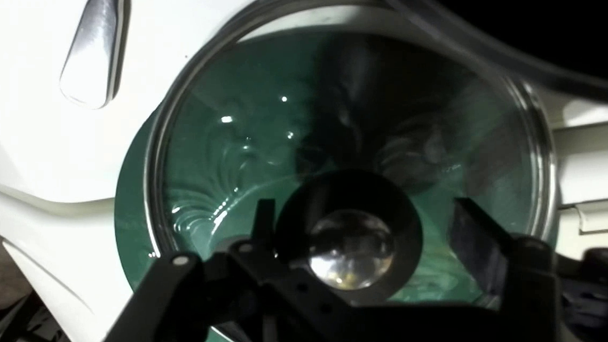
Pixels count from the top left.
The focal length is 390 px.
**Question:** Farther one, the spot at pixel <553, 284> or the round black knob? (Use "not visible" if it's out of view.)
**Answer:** the round black knob

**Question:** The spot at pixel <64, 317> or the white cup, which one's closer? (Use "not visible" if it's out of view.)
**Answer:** not visible

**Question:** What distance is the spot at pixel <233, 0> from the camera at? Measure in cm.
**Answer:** 16.8 cm

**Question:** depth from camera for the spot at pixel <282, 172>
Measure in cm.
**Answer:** 18.1 cm

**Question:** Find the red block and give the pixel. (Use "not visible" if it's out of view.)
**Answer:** not visible

